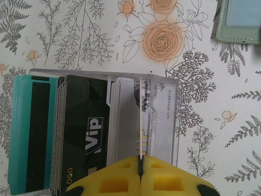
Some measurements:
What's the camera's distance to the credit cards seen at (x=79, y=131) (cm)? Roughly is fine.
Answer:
Its depth is about 14 centimeters.
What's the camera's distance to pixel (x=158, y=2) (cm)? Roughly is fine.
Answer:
Its depth is about 18 centimeters.
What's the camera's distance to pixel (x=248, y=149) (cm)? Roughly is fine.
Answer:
Its depth is about 15 centimeters.
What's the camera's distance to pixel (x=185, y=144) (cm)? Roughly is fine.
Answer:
Its depth is about 17 centimeters.
